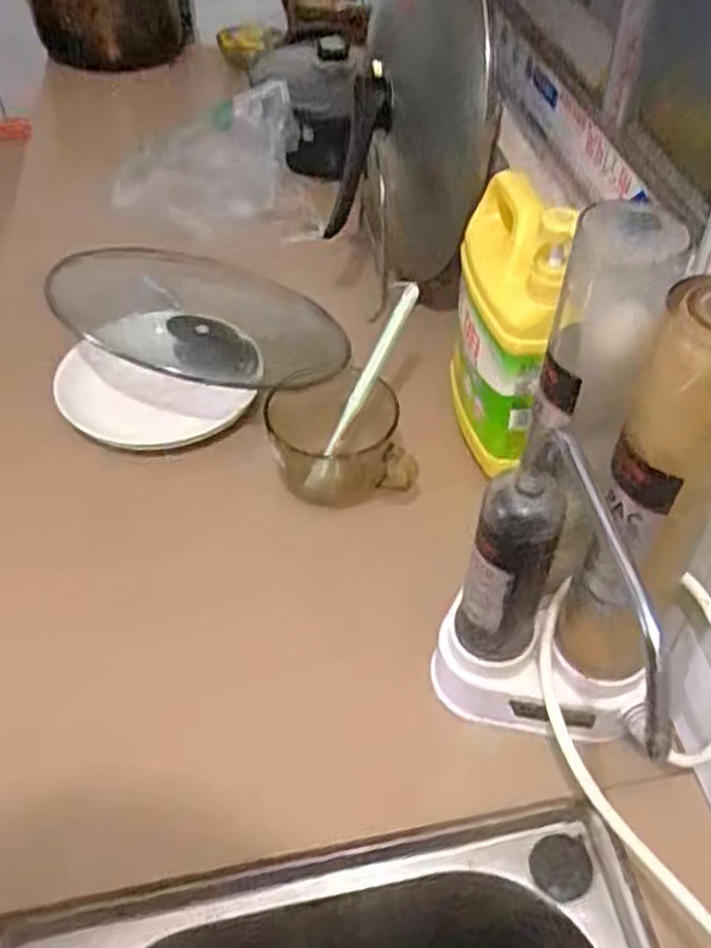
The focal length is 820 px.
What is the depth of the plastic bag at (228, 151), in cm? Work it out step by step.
Edge pixels: (112, 203), (316, 203)
True size ≈ 23.9 cm
Size in pixels = 316 - 112 = 204 px
Distance = focal length * true size / size in pixels = 820 * 23.9 / 204 = 96.1 cm
